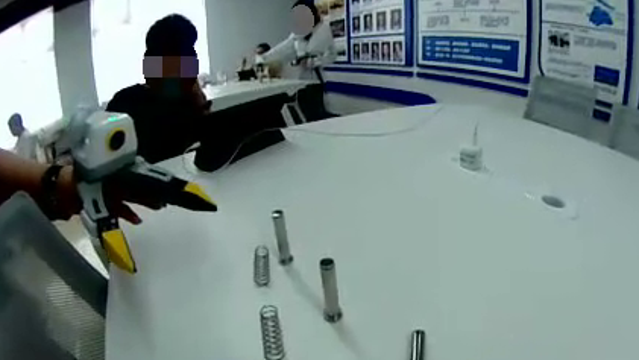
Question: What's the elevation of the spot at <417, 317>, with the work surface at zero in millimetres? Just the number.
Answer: 0

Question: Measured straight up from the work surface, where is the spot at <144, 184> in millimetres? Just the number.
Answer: 101

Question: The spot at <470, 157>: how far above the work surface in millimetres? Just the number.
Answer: 27

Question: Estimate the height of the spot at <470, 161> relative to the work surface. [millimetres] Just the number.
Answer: 20

